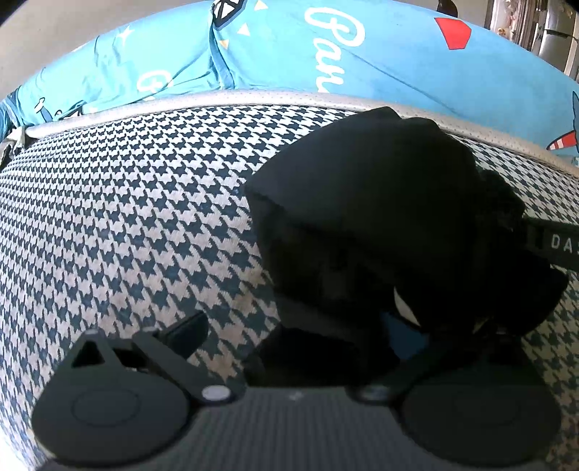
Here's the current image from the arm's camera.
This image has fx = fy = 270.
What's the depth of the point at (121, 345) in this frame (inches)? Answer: Roughly 3.0 inches from the viewpoint.
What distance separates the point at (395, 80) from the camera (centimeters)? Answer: Its depth is about 29.6 centimeters.
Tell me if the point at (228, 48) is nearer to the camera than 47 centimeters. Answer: Yep.
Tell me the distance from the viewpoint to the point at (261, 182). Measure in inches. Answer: 6.9 inches, roughly.
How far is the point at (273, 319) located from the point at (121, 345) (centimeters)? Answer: approx 10.1 centimeters
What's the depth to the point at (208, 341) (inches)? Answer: About 6.1 inches from the camera.
